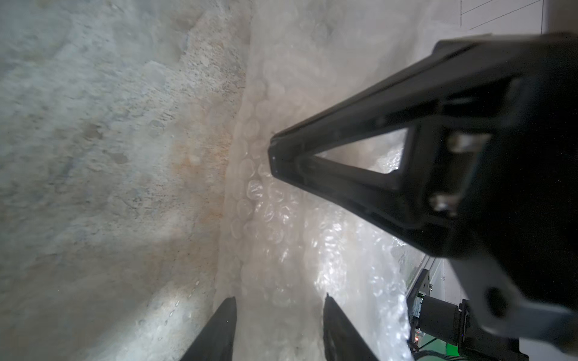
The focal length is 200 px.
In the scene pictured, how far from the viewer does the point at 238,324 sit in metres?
0.124

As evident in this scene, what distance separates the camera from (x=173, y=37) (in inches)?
4.00

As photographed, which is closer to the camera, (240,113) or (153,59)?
(153,59)

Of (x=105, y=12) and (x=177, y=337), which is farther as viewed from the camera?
(x=177, y=337)

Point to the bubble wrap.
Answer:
(275,218)

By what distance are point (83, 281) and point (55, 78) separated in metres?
0.074

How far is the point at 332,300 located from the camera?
0.088m

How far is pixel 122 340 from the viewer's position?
0.090 meters

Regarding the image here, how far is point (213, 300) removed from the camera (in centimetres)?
11.8

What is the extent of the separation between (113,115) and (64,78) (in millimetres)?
18

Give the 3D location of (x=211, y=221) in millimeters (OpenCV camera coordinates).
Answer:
(-42, 20, 116)

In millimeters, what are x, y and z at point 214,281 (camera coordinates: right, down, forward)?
(-40, 53, 118)

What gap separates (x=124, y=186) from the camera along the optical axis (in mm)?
90

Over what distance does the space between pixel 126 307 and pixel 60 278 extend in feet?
0.089

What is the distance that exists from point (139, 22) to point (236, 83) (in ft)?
0.166

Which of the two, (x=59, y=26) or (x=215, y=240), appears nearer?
(x=59, y=26)

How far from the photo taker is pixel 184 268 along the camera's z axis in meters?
0.107

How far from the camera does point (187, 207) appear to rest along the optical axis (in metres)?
0.107
